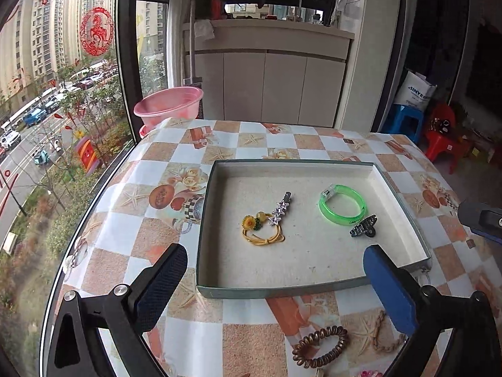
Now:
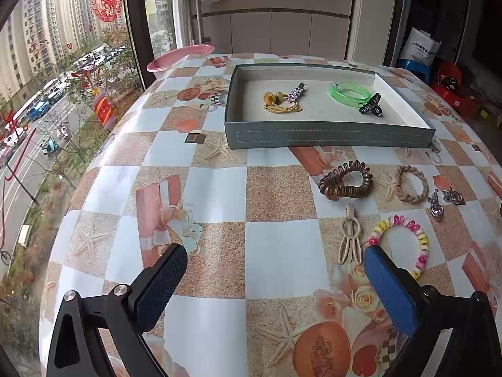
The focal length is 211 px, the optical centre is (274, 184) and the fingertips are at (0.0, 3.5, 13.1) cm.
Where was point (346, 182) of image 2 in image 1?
[322, 345]
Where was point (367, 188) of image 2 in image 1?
[342, 349]
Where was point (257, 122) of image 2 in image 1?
[230, 288]
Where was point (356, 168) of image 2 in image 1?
[333, 333]
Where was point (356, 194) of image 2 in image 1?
[327, 362]
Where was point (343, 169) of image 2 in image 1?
[319, 336]
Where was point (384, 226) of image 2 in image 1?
out of view
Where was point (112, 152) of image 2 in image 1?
[87, 273]
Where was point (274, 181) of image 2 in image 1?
[249, 342]
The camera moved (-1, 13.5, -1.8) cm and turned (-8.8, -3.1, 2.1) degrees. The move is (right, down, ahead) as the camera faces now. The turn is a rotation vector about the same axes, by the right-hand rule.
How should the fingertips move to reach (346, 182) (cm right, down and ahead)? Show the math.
In image 1: (322, 345)
Lens distortion: too large to triangulate
Depth by eye ≈ 21.0 cm
Right of the camera ≈ 7.5 cm
Down from the camera ≈ -0.3 cm
From the fingertips = (right, down, depth) − fingertips = (7.5, -0.3, 21.0) − (0.0, 3.5, 13.1) = (7.5, -3.8, 7.9) cm
Between the fingers? no
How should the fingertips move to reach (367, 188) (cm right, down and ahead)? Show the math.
In image 1: (342, 349)
Lens distortion: too large to triangulate
Depth by eye ≈ 19.5 cm
Right of the camera ≈ 9.3 cm
Down from the camera ≈ 0.4 cm
From the fingertips = (right, down, depth) − fingertips = (9.3, 0.4, 19.5) − (0.0, 3.5, 13.1) = (9.3, -3.1, 6.4) cm
Between the fingers? no
